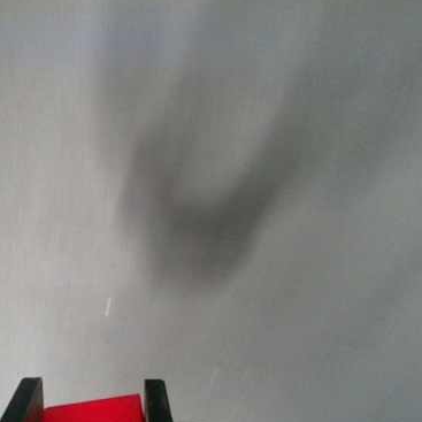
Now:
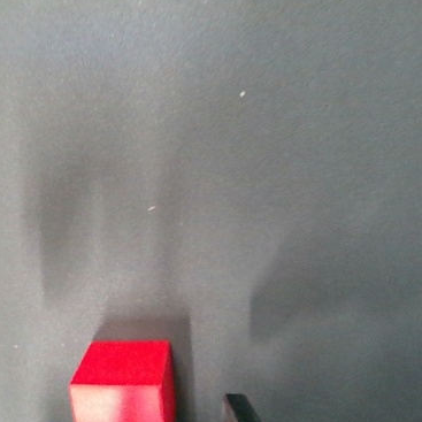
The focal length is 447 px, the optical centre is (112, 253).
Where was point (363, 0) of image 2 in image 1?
[266, 405]
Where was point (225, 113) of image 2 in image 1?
out of view
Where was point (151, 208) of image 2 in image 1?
out of view
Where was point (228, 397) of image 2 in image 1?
on the gripper
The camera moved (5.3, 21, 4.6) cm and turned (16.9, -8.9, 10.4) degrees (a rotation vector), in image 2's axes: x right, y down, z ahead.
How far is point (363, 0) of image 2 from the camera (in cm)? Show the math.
Same point in image 1: (266, 405)
Lens distortion: too large to triangulate
Estimated depth ~ 14.6 cm
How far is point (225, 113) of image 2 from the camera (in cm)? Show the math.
Same point in image 1: out of view, so can't triangulate
Estimated depth ~ 16.3 cm
